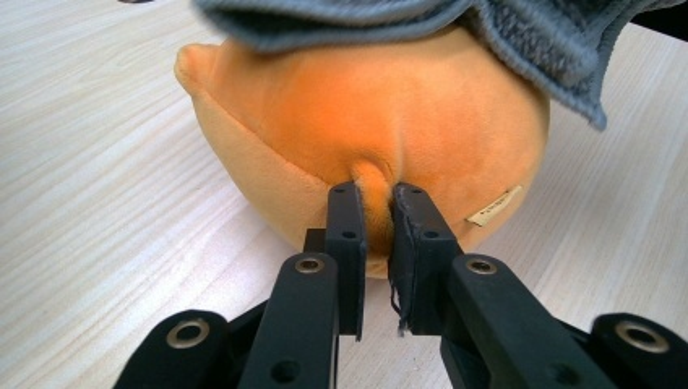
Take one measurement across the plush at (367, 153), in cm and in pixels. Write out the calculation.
True span ≈ 10.8 cm
Edge pixels: (222, 163), (546, 142)
Span in pixels = √((546 - 222)² + (163 - 142)²) = 325 px
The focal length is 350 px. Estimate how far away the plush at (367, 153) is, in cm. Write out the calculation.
Depth = focal length · true span / span in pixels = 350 · 10.8 / 325 = 11.6 cm
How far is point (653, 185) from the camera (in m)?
0.196
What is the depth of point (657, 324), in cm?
5.7
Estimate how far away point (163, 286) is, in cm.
15.6
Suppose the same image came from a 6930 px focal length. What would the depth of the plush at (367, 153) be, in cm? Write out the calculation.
Depth = focal length · true span / span in pixels = 6930 · 10.8 / 325 = 230.3 cm
